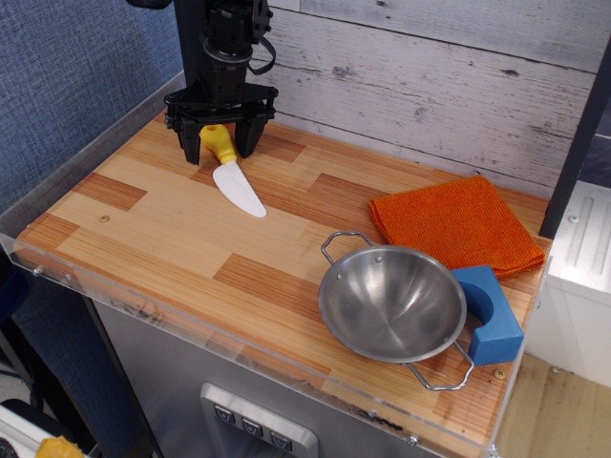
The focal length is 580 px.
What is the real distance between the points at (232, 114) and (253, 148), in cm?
4.3
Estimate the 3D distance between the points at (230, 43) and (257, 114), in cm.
7.8
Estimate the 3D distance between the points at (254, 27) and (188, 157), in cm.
13.6
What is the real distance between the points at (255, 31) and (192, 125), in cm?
9.7
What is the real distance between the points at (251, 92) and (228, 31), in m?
0.074
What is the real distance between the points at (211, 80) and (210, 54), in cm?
2.6
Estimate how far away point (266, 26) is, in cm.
47.8
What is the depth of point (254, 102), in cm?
52.5
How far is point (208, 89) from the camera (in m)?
0.494
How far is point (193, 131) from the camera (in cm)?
50.2
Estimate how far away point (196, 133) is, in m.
0.505
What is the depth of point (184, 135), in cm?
50.3
